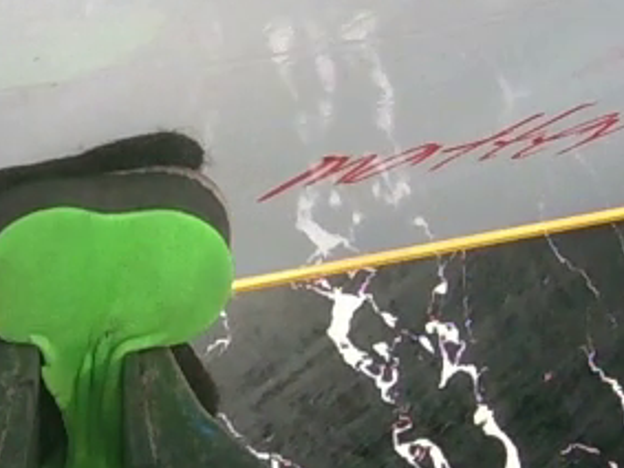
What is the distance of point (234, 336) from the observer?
0.826 feet

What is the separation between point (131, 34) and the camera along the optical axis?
0.10 m

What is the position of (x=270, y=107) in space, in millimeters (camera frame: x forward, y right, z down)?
(126, -6, -17)

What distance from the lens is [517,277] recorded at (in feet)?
0.96

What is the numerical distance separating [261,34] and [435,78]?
0.112 ft

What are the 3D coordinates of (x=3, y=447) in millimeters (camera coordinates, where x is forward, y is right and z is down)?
(90, -30, 21)

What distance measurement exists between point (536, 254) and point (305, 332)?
0.250ft

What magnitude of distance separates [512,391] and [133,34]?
0.725 feet

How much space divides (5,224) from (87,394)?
0.084 feet

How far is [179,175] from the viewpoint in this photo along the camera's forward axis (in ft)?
0.42

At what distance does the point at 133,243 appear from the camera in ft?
0.39

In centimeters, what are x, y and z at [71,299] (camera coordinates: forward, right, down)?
(11.9, -3.1, 0.8)

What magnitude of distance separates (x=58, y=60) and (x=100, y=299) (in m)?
0.03

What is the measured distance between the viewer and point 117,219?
0.12 meters

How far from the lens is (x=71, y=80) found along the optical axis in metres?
0.10

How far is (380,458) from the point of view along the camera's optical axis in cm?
27.8

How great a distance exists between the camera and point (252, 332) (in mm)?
254

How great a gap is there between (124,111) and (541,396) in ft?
0.71
